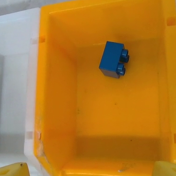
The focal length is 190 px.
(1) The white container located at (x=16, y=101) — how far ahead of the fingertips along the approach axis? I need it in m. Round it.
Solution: 0.17 m
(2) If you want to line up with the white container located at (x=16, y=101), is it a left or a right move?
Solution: Left
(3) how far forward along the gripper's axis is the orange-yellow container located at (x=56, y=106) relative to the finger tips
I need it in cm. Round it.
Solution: 10 cm
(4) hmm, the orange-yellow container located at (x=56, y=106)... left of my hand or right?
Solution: Left
